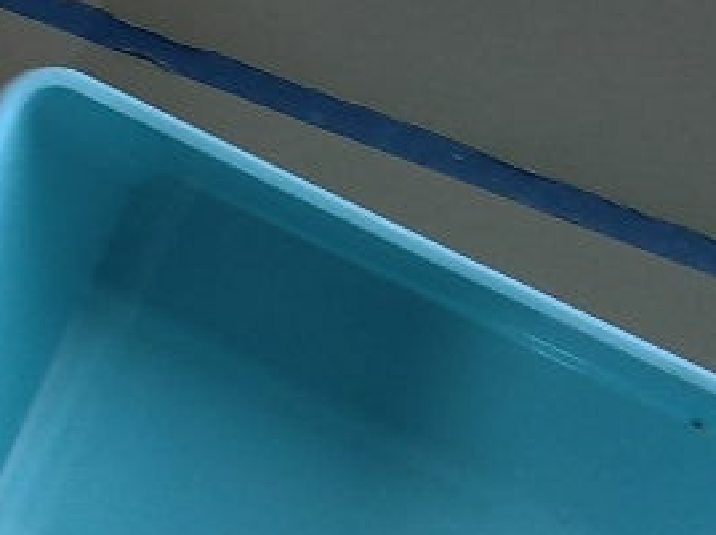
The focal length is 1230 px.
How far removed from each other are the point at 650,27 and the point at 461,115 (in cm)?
5.8

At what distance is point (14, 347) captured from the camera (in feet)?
1.094

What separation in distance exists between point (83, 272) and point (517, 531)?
0.483 feet

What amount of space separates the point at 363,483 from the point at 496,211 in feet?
0.290

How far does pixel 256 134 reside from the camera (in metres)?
0.368

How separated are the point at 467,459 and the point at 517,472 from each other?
0.015 meters

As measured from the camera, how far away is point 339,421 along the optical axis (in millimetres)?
363

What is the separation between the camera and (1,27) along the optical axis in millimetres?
373

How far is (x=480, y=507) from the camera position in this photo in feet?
1.179

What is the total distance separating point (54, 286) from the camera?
0.345 meters

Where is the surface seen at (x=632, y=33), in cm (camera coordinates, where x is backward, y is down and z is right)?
(-36.4, -6.7, 7.8)

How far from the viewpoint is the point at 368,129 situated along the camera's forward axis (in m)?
0.367

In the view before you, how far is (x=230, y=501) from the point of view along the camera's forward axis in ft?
1.193

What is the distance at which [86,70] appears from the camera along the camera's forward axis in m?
0.371

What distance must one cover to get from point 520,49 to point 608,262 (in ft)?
0.219

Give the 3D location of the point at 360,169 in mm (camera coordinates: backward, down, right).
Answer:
(-367, -29, 1)

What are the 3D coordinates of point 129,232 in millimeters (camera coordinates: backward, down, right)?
(-364, -10, -68)

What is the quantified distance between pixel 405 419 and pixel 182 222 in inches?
3.47
